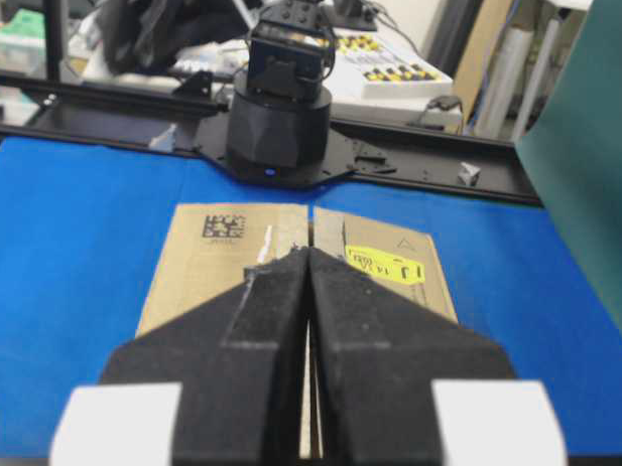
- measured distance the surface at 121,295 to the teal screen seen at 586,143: 22.3 in
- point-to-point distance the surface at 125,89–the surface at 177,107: 3.3 in
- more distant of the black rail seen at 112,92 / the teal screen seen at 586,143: the black rail
